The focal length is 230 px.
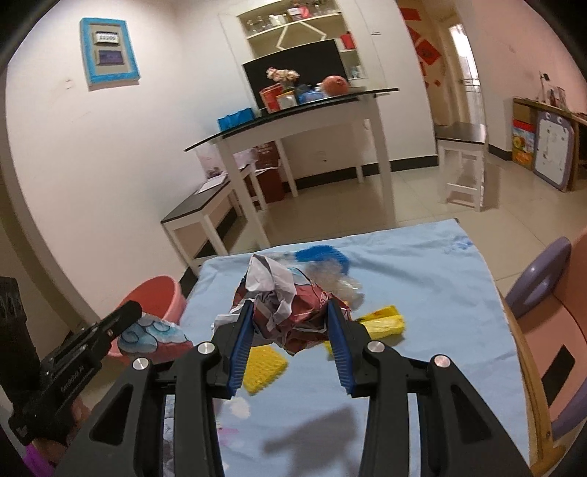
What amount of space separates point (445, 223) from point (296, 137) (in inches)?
69.78

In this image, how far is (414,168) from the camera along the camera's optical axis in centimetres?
183.2

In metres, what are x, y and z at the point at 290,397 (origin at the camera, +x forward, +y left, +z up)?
(0.209, 0.002, -0.162)

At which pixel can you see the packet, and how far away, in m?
(385, 322), 0.225 m

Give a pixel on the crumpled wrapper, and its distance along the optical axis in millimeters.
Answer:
[289, 308], 104 millimeters

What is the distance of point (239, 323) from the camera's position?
0.310ft

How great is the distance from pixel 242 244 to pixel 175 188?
2.032 feet

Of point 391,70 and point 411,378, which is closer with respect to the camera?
point 411,378

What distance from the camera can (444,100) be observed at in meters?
2.148

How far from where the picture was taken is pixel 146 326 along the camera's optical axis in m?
0.167

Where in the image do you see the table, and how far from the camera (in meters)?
[422,263], 0.295 meters

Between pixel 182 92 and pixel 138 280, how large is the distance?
57.90 inches

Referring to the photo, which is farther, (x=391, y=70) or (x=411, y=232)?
(x=391, y=70)

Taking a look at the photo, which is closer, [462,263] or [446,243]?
[462,263]

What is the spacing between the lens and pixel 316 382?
216mm

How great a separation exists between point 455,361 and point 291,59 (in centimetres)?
183.0

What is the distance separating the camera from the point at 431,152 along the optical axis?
174.1 centimetres

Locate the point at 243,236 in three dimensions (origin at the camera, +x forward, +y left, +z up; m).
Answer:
(1.681, 0.371, 0.096)

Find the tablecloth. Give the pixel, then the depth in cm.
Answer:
[422, 292], 25.9 cm

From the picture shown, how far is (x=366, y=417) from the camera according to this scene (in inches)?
6.43

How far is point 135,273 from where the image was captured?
2.989ft
